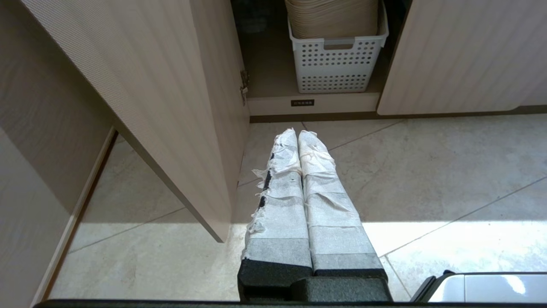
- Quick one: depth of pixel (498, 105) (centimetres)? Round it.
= 81
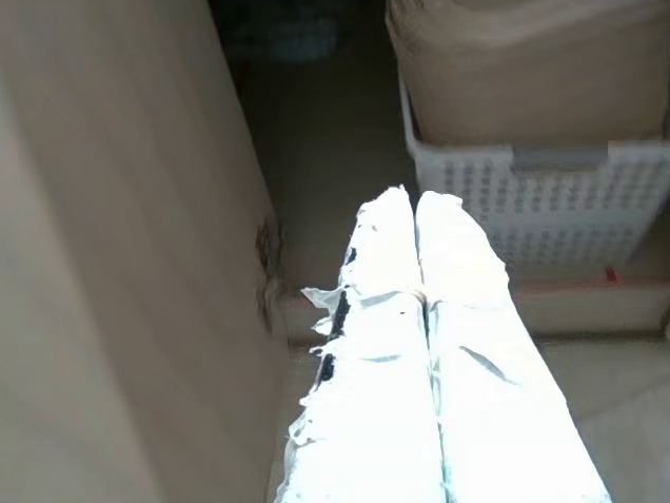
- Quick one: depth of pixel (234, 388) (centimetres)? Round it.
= 58
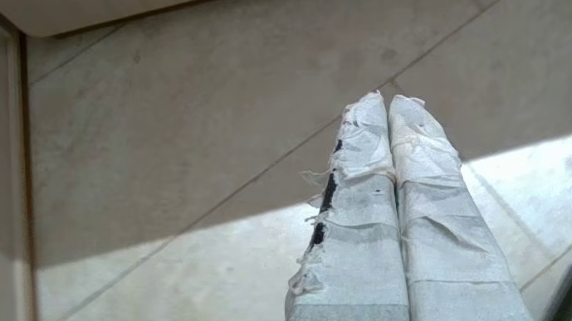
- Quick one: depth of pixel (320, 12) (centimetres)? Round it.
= 83
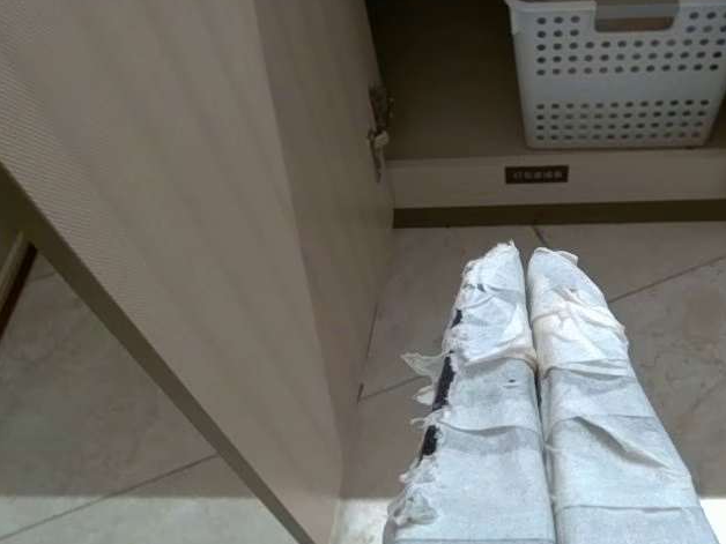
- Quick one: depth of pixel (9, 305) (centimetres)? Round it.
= 100
